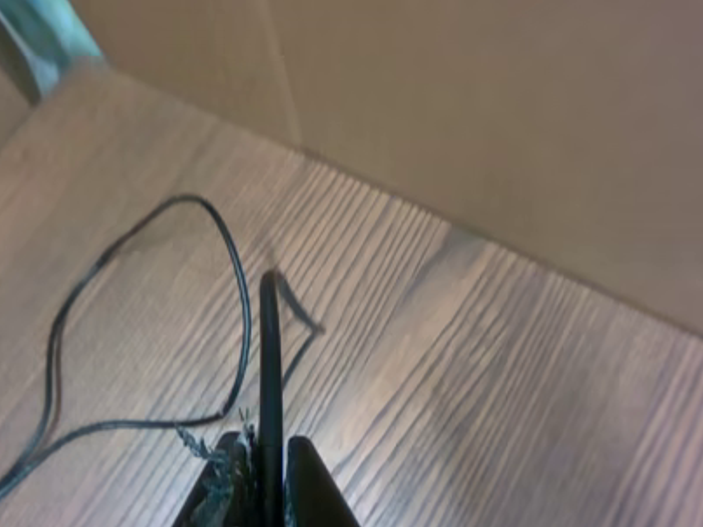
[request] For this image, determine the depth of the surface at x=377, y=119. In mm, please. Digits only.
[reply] 356
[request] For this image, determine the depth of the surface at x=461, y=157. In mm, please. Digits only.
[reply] 348
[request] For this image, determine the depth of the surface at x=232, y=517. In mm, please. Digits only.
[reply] 65
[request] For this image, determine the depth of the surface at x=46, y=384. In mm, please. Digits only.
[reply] 390
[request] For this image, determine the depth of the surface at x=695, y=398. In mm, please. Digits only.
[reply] 375
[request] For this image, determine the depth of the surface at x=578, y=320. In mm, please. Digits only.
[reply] 394
